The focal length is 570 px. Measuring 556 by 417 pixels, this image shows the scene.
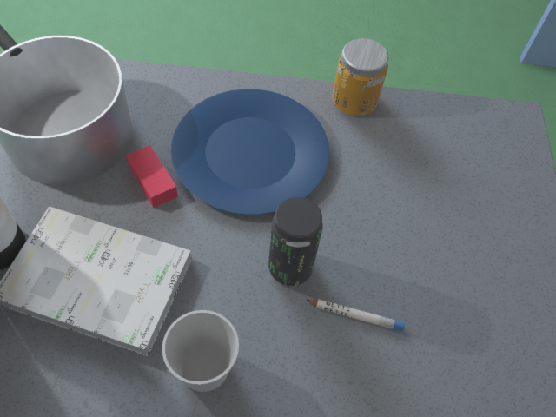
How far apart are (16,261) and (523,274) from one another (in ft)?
2.311

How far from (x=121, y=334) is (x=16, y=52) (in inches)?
18.08

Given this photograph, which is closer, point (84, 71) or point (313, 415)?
point (313, 415)

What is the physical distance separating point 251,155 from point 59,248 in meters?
0.318

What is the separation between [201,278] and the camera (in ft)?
2.600

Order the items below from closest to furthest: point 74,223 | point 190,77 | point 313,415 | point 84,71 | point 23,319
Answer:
1. point 313,415
2. point 23,319
3. point 74,223
4. point 84,71
5. point 190,77

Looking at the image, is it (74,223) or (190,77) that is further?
(190,77)

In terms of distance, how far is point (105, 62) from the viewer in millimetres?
882

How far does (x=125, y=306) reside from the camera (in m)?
0.737

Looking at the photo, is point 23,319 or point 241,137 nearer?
point 23,319

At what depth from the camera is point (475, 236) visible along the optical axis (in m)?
0.853

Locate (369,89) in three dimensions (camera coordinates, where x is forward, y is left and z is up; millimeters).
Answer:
(908, -146, 190)

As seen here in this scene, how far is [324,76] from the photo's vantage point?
202.4 cm

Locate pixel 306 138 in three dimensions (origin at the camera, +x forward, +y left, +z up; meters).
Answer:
(0.923, -0.046, 0.113)

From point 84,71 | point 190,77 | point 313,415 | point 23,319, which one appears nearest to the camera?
point 313,415

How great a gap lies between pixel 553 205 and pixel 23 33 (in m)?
1.888

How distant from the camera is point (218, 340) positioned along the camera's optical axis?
0.719 m

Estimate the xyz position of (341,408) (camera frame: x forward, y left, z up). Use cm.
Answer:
(70.9, -7.9, -24.8)

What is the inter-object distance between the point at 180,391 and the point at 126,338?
0.094 meters

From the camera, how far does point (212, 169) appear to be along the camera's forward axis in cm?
88.7

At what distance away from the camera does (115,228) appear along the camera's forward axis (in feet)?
2.617

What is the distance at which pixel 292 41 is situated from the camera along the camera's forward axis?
211.1 cm

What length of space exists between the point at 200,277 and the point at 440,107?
1.685 ft
